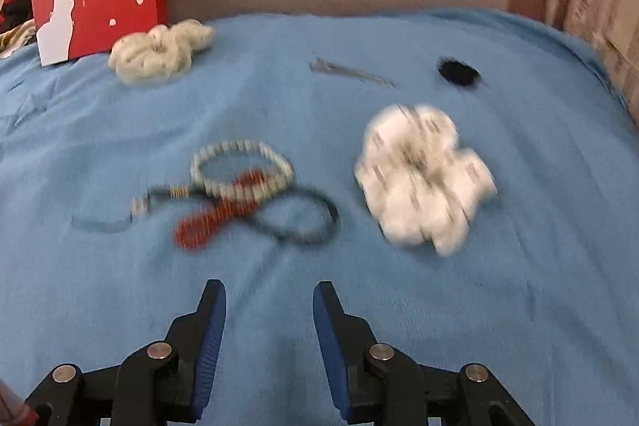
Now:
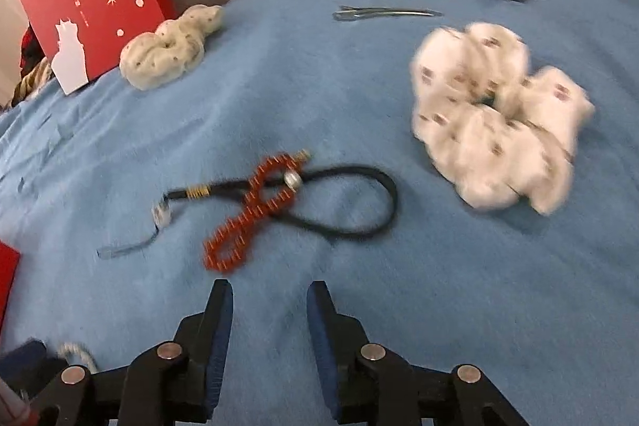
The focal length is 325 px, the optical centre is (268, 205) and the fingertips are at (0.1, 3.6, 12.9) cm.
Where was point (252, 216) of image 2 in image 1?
[221, 217]
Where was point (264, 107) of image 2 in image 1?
[240, 131]
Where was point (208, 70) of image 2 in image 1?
[191, 84]
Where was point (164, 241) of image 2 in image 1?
[140, 227]
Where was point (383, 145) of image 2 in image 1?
[331, 179]
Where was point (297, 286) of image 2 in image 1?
[249, 273]
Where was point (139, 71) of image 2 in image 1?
[128, 67]
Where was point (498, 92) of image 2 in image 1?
[427, 164]
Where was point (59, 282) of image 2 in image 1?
[23, 245]
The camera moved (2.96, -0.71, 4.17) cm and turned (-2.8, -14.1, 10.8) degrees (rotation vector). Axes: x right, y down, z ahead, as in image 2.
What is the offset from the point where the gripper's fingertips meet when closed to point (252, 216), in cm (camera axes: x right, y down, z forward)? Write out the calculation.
Match in image 1: (221, 217)
Lens distortion: small
Corrected for the turn = (221, 217) rotated by (2.8, 14.1, -10.8) degrees = (303, 202)
Disparity in x = 303 − 252 = 51 px
Pixels from centre = 303 − 268 = 35 px
Depth = (focal length × move right − pixels from centre × move ahead) ÷ disparity = (325 × 2.96 − 35 × 4.17) ÷ 51 = (962 − 145.95) ÷ 51 = 816.05 ÷ 51 = 16.0 cm
Right of the camera = (x − centre x) × depth ÷ focal length = (252 − 268) × 16.0 ÷ 325 = -0.8 cm
Down from the camera = (y − centre y) × depth ÷ focal length = (216 − 205) × 16.0 ÷ 325 = 0.5 cm
From the fingertips = (right, down, depth) − fingertips = (-0.8, 0.5, 16.0) − (0.1, 3.6, 12.9) = (-0.9, -3.1, 3.1) cm
Would the fingertips close on that exact spot? no
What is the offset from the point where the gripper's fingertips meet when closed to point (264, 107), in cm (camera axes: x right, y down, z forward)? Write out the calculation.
Match in image 1: (240, 131)
Lens distortion: small
Corrected for the turn = (240, 131) rotated by (2.8, 14.1, -10.8) degrees = (305, 113)
Disparity in x = 305 − 264 = 41 px
Pixels from centre = 305 − 268 = 37 px
Depth = (focal length × move right − pixels from centre × move ahead) ÷ disparity = (325 × 2.96 − 37 × 4.17) ÷ 41 = (962 − 154.29) ÷ 41 = 807.71 ÷ 41 = 19.7 cm
Right of the camera ≈ -0.2 cm
Down from the camera ≈ -6.2 cm
From the fingertips = (right, down, depth) − fingertips = (-0.2, -6.2, 19.7) − (0.1, 3.6, 12.9) = (-0.3, -9.8, 6.8) cm
Would the fingertips close on that exact spot? no
